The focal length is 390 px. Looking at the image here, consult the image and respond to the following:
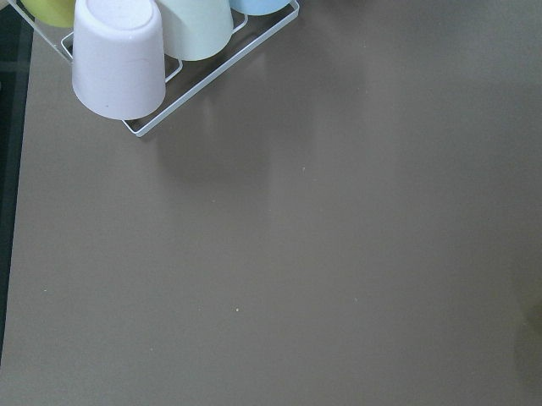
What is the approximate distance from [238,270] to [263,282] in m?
0.029

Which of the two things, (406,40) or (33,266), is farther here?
(406,40)

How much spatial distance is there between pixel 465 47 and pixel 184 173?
1.114 feet

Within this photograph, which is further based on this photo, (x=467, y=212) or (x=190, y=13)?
(x=467, y=212)

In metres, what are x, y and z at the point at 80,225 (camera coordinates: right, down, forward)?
(-0.196, 0.021, 0.405)

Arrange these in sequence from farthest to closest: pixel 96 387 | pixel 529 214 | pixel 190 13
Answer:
pixel 529 214 > pixel 96 387 > pixel 190 13

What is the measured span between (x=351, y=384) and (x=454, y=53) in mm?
373

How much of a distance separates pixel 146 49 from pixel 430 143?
0.992ft

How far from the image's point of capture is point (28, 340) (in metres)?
0.393

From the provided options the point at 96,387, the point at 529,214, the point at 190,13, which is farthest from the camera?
the point at 529,214

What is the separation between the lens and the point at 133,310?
399mm

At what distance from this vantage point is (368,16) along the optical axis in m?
0.436

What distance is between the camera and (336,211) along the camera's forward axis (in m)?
0.416

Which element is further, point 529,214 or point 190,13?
point 529,214

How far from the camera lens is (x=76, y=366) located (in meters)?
0.393

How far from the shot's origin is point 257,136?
16.54 inches

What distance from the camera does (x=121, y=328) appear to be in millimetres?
397

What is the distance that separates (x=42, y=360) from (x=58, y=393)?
0.120 feet

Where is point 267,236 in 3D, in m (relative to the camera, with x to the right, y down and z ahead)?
(-0.004, 0.032, 0.411)

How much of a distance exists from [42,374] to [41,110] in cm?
27.1

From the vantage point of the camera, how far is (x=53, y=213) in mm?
405

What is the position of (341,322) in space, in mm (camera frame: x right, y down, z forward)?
(72, 121, 406)

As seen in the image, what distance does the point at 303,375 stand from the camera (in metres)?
0.400
